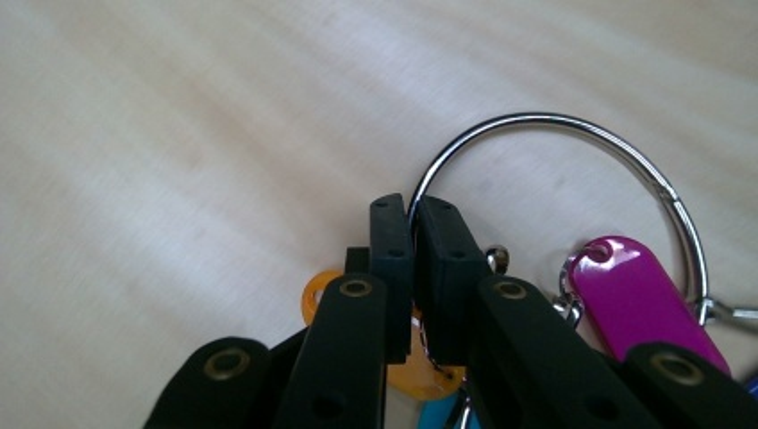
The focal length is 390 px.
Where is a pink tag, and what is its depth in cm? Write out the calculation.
Position in the image: (639, 311)
Edges: (606, 343), (679, 294)
Size in pixels = √((679 − 606)² + (343 − 294)²) = 88 px
True size ≈ 2.5 cm
Distance from the camera = focal length × true size / size in pixels = 390 × 2.5 / 88 = 11.1 cm
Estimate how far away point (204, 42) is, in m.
0.14
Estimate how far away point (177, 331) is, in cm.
13.1
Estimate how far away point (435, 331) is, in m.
0.08
